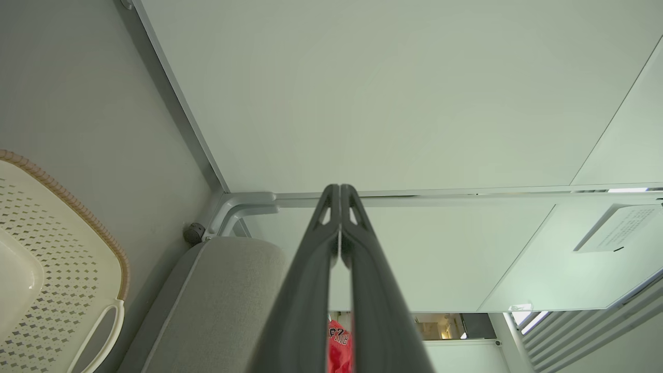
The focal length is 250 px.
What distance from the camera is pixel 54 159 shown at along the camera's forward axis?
1.339 ft

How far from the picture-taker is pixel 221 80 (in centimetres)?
61.8

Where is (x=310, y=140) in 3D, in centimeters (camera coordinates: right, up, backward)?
(-6.2, 10.9, -72.3)

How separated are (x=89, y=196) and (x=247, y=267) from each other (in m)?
0.36

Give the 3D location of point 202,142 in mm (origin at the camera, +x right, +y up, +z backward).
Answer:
(-379, 107, -738)

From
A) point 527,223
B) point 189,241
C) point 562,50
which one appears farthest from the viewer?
point 527,223

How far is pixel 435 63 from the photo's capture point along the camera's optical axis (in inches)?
22.49

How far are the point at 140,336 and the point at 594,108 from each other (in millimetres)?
1211

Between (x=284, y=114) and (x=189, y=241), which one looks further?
(x=189, y=241)

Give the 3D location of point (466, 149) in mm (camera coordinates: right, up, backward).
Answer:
(381, 83, -716)

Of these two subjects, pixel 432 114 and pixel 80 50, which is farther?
pixel 432 114

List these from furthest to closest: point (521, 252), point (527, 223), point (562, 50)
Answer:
point (521, 252) → point (527, 223) → point (562, 50)

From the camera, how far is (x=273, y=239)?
1030 mm

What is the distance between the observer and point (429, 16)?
1.678 ft

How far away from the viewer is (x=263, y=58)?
1.903ft

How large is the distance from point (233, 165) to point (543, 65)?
849 millimetres

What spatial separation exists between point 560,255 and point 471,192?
2.003ft

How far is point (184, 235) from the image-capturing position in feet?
2.44

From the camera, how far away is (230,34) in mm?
549

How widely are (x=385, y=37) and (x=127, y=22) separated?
589 mm

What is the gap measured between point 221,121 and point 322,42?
0.34 meters

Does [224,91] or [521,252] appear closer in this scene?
[224,91]

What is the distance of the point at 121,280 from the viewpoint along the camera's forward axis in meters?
0.39
